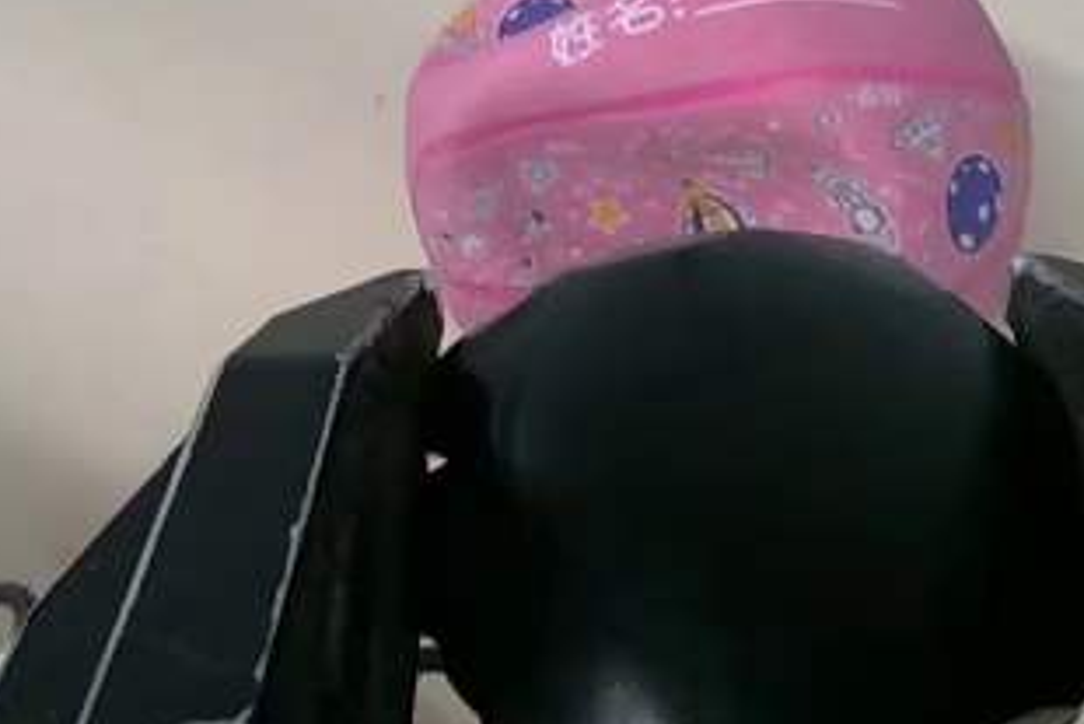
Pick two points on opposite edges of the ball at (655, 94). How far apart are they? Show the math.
Real span ≈ 15.9 cm
Edges: (409, 100), (1024, 87)
Span in the image = √((1024 - 409)² + (100 - 87)²) = 615 px
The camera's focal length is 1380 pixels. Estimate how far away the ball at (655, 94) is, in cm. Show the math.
Distance from the camera = focal length · real span / span in the image = 1380 · 15.9 / 615 = 35.7 cm
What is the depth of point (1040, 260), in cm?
9.4
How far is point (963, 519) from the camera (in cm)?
7.9
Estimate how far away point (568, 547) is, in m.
0.078
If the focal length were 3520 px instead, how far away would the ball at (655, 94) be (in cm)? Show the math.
Distance from the camera = focal length · real span / span in the image = 3520 · 15.9 / 615 = 91.0 cm
